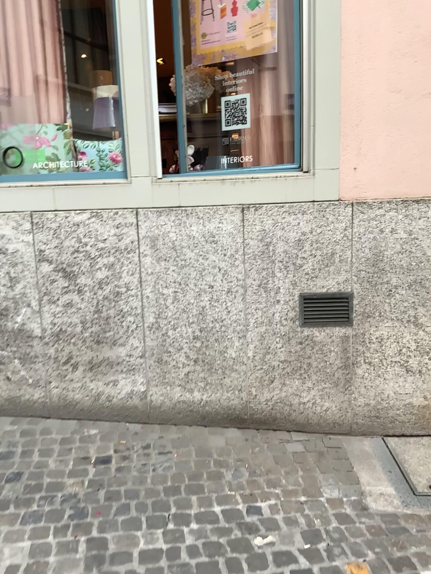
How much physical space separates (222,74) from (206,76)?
4.5 inches

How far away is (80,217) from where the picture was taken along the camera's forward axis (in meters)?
2.83

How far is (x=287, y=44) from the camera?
10.1 feet

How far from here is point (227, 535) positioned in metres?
2.02

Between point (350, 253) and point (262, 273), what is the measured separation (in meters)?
0.52

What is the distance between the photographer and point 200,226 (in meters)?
2.81

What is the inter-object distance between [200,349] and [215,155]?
1.45m

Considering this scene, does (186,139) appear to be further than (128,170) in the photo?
Yes

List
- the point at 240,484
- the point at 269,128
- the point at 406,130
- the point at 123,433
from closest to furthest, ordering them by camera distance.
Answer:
1. the point at 240,484
2. the point at 406,130
3. the point at 123,433
4. the point at 269,128

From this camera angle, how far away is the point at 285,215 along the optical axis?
2.77 metres

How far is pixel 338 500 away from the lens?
2.27 m

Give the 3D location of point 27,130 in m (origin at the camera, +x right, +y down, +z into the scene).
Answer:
(-1.20, -0.97, 3.06)

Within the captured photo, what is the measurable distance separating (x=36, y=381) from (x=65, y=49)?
2.16 m

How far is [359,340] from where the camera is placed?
2854 millimetres

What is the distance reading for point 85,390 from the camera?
299cm

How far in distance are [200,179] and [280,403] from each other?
4.75 ft

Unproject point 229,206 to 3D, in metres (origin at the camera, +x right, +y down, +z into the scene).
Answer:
(0.08, -0.43, 2.79)

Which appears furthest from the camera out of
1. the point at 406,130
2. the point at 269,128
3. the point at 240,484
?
the point at 269,128

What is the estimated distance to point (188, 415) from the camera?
299 cm

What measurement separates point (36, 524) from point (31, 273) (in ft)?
4.68

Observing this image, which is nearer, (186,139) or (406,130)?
(406,130)

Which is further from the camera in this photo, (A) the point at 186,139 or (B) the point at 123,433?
(A) the point at 186,139

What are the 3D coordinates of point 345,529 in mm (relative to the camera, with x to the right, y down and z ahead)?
(567, 1075, 2066)
